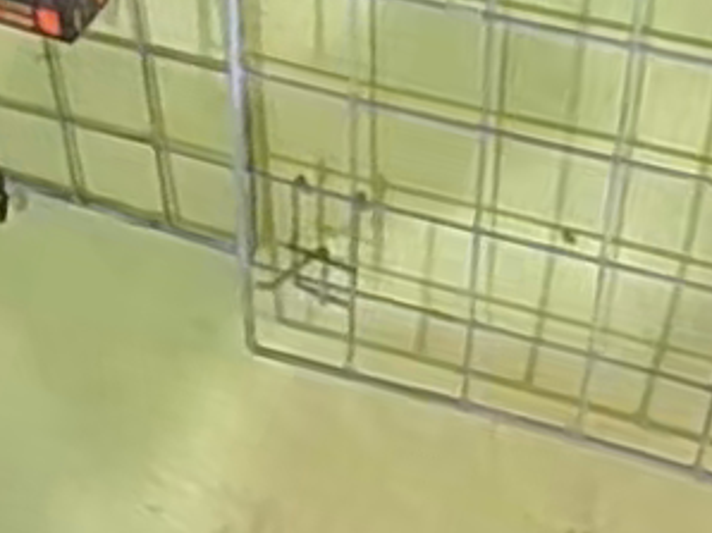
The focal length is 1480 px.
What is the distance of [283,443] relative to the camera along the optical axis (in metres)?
0.880

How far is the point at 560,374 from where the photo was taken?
2.395 ft

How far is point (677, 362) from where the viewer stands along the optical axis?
699 mm

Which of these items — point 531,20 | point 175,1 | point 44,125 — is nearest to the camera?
point 531,20

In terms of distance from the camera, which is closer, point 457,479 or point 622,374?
point 622,374

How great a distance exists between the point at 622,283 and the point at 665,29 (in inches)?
5.85

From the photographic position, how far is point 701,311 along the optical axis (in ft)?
2.231

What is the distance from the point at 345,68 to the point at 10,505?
1.995 feet

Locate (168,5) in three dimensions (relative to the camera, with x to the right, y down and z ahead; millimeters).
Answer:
(-86, -120, 675)

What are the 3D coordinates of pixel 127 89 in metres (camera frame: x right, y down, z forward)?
(-0.111, -0.086, 0.714)

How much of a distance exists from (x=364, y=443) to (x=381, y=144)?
227 mm

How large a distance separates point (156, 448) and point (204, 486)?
39 mm

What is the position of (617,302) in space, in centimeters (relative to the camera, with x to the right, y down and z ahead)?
(12.1, 1.6, 69.8)

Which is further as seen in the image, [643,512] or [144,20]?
[643,512]

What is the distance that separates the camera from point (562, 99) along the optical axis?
62.8 cm

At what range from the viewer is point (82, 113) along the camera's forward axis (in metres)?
0.743

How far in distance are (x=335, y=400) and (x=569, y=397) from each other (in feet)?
0.526

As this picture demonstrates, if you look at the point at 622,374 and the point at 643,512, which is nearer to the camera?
the point at 622,374

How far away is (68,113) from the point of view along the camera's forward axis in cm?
74.7

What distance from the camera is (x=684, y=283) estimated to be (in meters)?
0.671

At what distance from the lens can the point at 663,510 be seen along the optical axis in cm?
81.7

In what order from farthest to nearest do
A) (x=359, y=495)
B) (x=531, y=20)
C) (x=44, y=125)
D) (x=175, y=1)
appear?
(x=359, y=495), (x=44, y=125), (x=175, y=1), (x=531, y=20)

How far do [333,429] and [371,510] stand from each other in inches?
2.58
